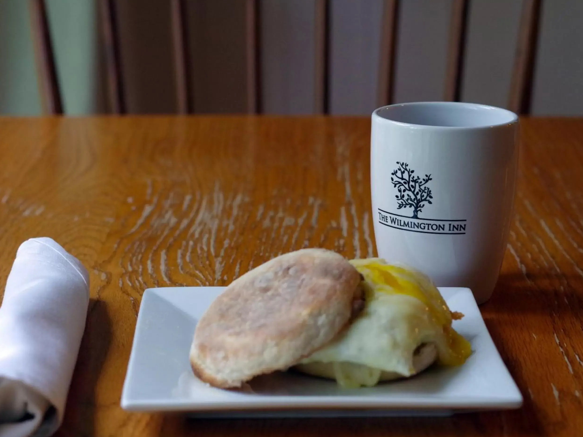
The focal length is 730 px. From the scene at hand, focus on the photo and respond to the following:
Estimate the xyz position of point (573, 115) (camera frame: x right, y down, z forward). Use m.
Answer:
(0.79, -0.29, 2.03)

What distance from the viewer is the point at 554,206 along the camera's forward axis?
73 cm

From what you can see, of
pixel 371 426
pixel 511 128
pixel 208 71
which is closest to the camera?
pixel 371 426

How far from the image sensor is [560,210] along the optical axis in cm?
72

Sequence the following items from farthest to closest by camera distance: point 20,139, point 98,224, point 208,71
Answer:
1. point 208,71
2. point 20,139
3. point 98,224

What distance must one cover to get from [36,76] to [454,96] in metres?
1.07

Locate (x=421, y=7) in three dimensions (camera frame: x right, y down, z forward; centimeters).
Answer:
(35, -57, 197)

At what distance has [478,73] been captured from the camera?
202cm

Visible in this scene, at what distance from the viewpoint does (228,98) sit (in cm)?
212

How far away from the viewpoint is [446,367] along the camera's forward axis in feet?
1.28

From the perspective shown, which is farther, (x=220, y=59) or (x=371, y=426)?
(x=220, y=59)

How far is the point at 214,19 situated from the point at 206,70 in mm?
146

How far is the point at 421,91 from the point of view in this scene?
2.07 metres

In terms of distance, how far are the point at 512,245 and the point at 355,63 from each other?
4.94ft

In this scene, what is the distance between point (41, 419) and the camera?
0.35 m

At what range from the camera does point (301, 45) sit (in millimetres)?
2046

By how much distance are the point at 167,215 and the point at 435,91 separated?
1.50 meters

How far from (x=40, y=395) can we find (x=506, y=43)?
1.84 meters

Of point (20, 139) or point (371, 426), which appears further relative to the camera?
point (20, 139)

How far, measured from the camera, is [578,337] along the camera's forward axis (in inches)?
18.0

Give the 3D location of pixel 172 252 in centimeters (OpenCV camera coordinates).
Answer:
(-10, 3, 61)

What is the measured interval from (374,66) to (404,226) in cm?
161
